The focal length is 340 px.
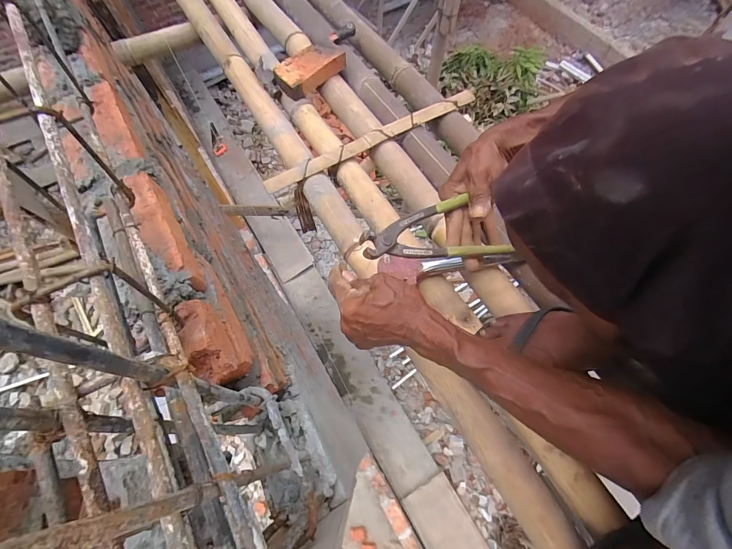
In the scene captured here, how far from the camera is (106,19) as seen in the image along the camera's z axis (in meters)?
1.51

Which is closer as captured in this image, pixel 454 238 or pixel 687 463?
pixel 687 463

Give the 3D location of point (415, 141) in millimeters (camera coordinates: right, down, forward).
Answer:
(107, -282, 724)

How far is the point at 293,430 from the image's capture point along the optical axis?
18.62 inches

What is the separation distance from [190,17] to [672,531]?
4.853 feet

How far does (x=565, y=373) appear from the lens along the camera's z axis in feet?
1.03

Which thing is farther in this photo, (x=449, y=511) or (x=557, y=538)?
(x=449, y=511)

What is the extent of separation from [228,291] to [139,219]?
132 mm

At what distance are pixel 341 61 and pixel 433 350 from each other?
2.431ft

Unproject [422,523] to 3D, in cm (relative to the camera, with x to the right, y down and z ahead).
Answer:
(36.4, 160.8, 220.9)

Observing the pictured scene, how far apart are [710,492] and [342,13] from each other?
1.20 m

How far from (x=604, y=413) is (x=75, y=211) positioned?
0.42 m

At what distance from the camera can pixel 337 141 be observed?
736 millimetres

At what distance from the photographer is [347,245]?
60.7 centimetres

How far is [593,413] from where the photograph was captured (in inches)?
11.36

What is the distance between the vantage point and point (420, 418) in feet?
8.61

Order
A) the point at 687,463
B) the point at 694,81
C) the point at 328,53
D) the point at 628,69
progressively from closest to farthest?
1. the point at 694,81
2. the point at 628,69
3. the point at 687,463
4. the point at 328,53

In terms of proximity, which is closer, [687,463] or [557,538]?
[687,463]

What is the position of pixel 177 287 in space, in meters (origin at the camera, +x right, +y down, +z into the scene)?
(-0.180, 0.012, 0.326)

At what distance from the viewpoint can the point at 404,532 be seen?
204.1cm

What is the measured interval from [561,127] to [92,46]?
678mm

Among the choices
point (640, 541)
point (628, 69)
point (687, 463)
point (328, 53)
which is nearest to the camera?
point (628, 69)

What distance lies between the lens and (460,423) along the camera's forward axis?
0.50 m
